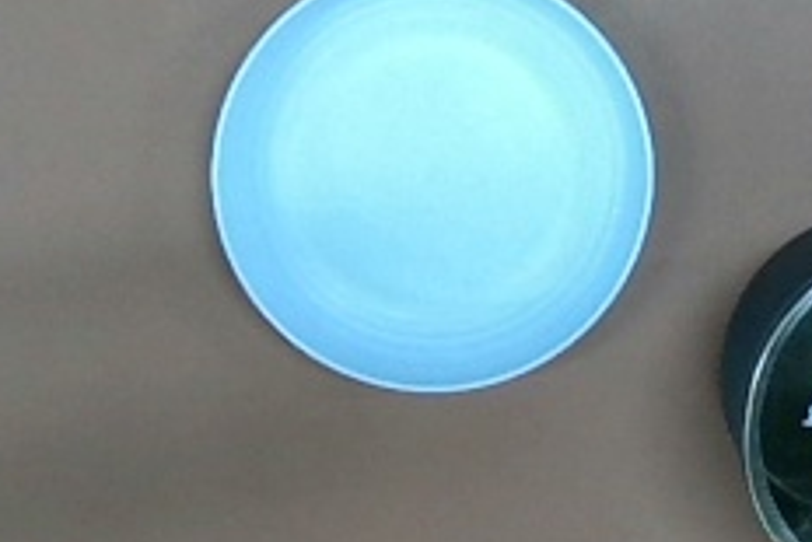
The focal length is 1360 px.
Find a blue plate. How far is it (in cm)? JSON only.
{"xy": [432, 173], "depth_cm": 63.7}
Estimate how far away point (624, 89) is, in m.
0.621
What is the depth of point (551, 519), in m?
0.663
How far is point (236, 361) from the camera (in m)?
0.654
